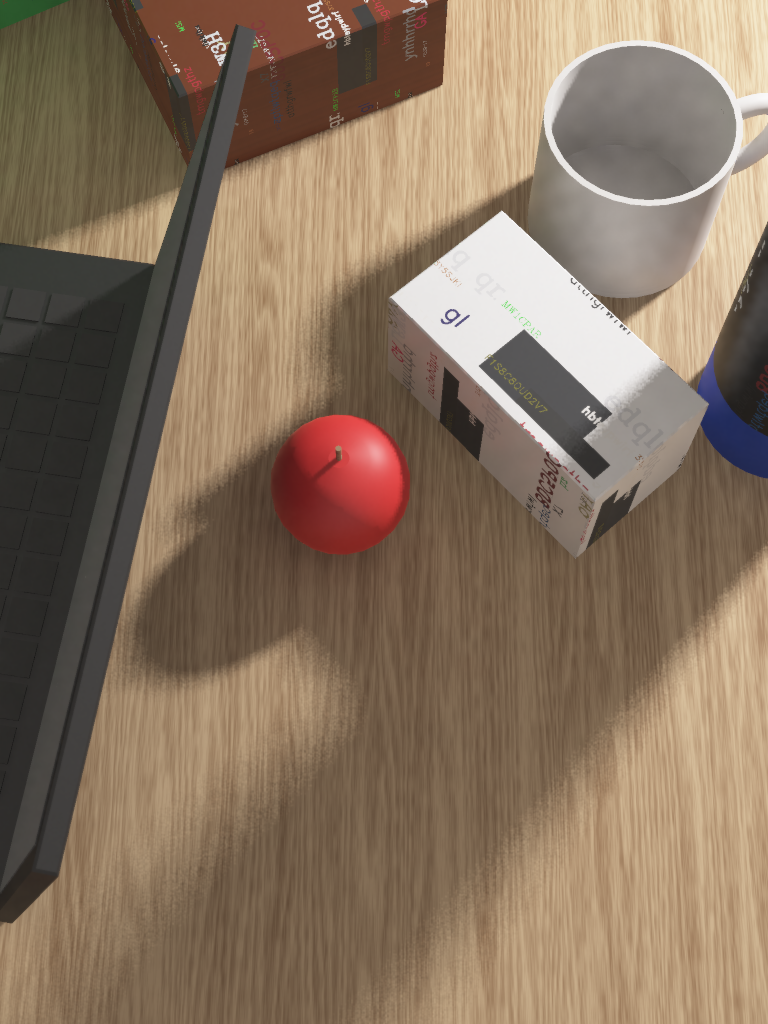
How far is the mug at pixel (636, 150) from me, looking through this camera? 77.0 cm
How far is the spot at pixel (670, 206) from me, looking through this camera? 67.1 cm
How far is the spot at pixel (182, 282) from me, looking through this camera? 52.3 cm
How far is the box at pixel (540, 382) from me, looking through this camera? 64.8 cm
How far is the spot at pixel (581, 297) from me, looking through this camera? 66.4 cm
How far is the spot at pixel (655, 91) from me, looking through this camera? 72.8 cm
